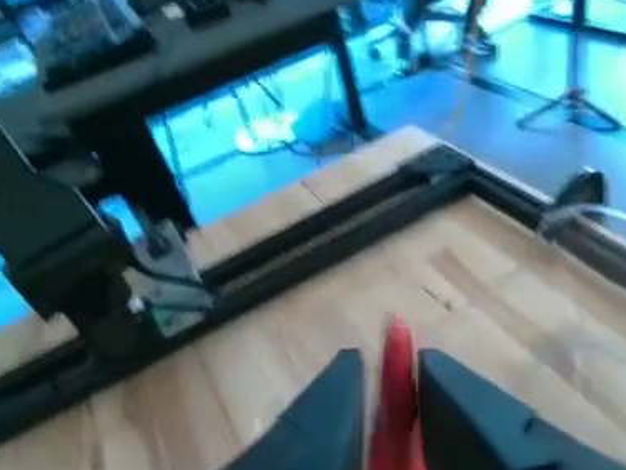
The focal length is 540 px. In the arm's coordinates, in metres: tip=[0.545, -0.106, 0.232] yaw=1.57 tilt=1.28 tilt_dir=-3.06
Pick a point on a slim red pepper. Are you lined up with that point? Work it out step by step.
Slim red pepper: pixel (392, 415)
Going straight down, the gripper lands at: (401, 372)
Error right in the image: about -0.003 m
Error up in the image: about -0.009 m
Image right, in the arm's axes = (cos(yaw), sin(yaw)) = (cos(1.57), sin(1.57)) = (0.001, 1.000)
Image up, in the arm's axes = (-sin(yaw), cos(yaw)) = (-1.000, 0.001)
Move = error right * image right + error up * image up = -0.003 * (0.001, 1.000) + (-0.009) * (-1.000, 0.001) = (0.009, -0.003) m
Goal = tip + move = (0.545, -0.106) + (0.009, -0.003) = (0.554, -0.109) m
Distance to move = sqrt(0.009^2 + (-0.003)^2) = 0.009 m
Lined up (within 0.02 m)? 0.009 < 0.02, so yes
